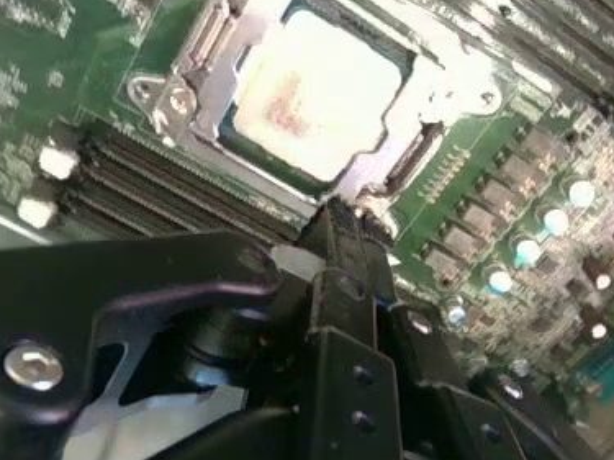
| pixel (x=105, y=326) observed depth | 83 mm. |
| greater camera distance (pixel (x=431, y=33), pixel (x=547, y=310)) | Pixel (x=547, y=310). |
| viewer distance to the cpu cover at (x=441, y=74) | 201 mm. |
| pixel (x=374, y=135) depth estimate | 209 mm. |
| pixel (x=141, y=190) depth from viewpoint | 222 mm. |
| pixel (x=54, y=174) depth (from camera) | 204 mm. |
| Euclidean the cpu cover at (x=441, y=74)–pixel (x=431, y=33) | 12 mm. |
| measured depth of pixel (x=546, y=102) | 210 mm. |
